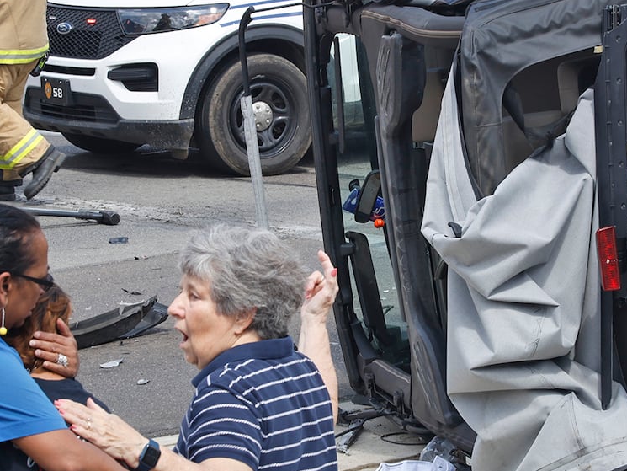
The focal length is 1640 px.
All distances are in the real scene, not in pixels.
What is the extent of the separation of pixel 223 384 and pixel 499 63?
1751mm

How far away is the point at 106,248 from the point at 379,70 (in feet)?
14.8

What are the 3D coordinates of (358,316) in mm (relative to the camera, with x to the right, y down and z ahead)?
(179, 318, 6453)

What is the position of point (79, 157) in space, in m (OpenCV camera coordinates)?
(-1.86, -0.61, 13.07)

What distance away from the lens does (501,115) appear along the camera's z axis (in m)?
5.05

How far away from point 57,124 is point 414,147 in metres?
6.98

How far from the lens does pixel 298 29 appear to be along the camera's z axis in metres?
12.0

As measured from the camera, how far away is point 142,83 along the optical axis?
11.6 meters

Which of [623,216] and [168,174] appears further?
[168,174]

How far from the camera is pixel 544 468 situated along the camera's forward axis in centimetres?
503

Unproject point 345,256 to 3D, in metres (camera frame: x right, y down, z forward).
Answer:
(0.12, 0.08, 6.24)

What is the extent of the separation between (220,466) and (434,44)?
2082 millimetres

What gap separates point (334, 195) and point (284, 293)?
2437 millimetres

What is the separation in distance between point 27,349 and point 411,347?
7.59 feet

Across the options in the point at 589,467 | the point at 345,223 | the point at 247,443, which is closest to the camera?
the point at 247,443

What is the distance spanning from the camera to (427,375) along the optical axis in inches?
215

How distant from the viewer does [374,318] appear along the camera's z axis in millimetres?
6348

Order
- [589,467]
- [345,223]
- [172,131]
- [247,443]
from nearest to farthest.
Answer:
[247,443] < [589,467] < [345,223] < [172,131]

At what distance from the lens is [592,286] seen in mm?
5024

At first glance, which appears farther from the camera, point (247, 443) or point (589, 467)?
point (589, 467)

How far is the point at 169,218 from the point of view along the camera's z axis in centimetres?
1058

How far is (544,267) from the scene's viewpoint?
16.4 feet

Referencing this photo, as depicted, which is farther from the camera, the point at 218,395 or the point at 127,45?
the point at 127,45
